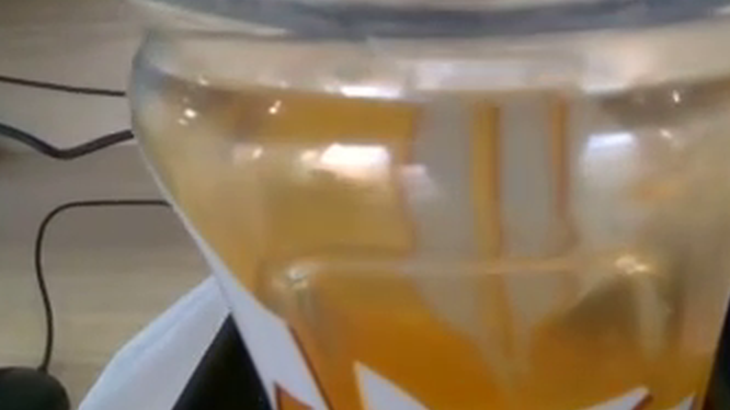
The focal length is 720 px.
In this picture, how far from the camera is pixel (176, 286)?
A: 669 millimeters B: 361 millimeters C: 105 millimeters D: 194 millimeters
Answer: B
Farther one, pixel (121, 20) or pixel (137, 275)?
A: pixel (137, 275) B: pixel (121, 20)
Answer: B
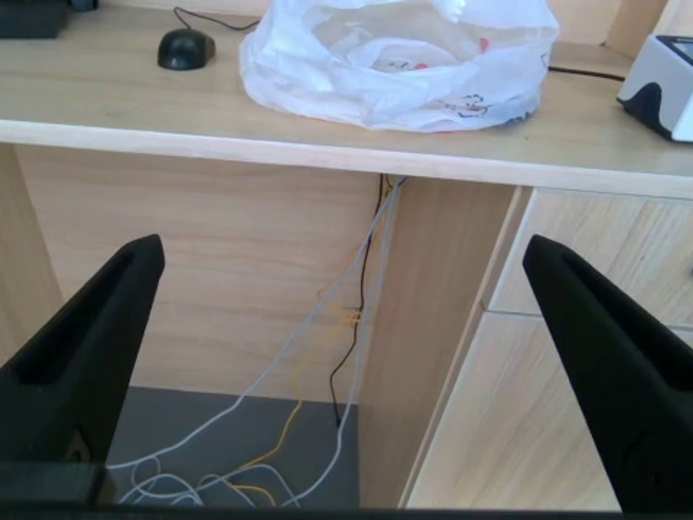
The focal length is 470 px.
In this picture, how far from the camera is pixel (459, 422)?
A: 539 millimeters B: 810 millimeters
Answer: A
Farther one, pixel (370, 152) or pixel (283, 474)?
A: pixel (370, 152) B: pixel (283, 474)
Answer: B
